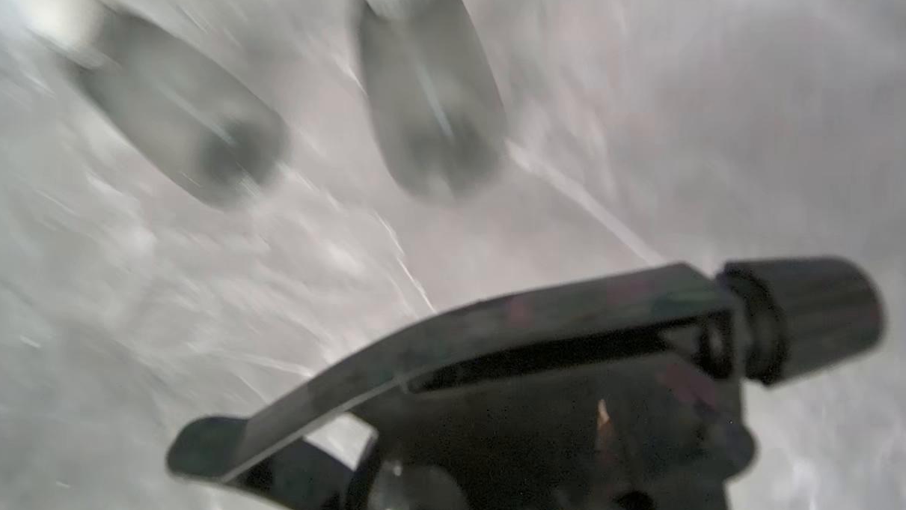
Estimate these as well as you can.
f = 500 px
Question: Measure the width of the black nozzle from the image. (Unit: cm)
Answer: 2.4 cm.

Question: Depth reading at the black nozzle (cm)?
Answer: 9.0 cm.

